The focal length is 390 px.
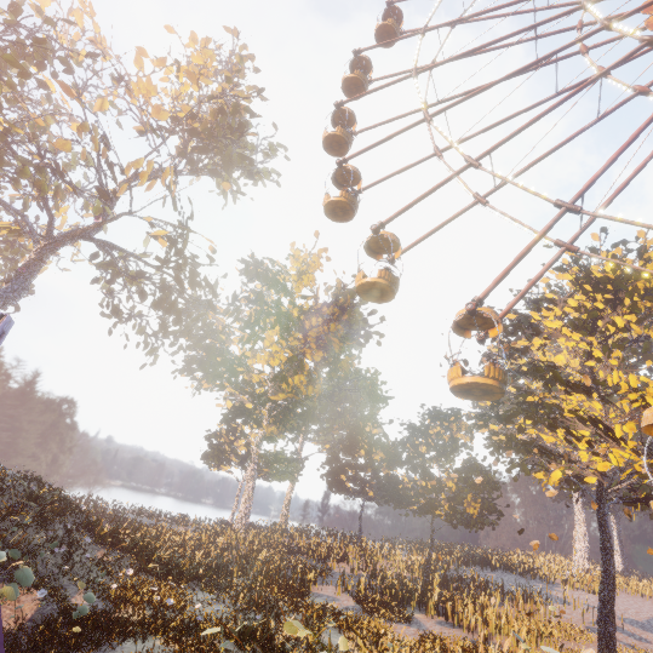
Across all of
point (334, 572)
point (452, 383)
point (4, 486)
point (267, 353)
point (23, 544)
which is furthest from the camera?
point (267, 353)

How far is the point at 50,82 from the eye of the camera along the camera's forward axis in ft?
75.5

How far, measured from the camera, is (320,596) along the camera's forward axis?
2164 cm

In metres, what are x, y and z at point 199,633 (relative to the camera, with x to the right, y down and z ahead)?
(-4.08, 9.89, 13.29)

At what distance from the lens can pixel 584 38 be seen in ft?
49.8

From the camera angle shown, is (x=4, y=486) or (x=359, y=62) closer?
(x=4, y=486)

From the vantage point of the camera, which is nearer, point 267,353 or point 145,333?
point 145,333

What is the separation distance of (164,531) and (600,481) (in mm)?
29760

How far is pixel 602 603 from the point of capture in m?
17.2

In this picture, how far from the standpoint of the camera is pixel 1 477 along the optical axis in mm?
17112

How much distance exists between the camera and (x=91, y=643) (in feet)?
39.0

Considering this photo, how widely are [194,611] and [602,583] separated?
1760 cm

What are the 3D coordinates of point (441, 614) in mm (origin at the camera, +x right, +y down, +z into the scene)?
(6426, 15835, 21920)

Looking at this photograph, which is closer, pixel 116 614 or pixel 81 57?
pixel 116 614

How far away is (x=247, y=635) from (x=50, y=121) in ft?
86.6

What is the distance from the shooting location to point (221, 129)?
25206mm

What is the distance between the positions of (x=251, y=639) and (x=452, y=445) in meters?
18.3

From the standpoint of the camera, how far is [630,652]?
782 inches

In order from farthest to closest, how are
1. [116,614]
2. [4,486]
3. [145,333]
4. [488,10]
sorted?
[145,333], [488,10], [4,486], [116,614]

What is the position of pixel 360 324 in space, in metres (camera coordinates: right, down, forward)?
(4.55, -0.48, 50.28)

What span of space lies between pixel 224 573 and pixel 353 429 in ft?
73.1

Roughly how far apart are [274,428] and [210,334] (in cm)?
1181

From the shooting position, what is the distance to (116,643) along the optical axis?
38.6ft
